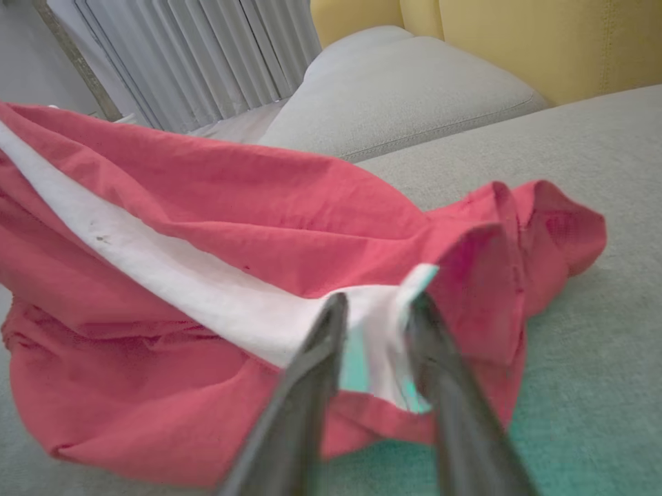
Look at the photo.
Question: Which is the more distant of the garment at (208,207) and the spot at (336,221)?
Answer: The garment at (208,207) sits farther back.

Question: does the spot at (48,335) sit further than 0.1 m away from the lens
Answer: yes

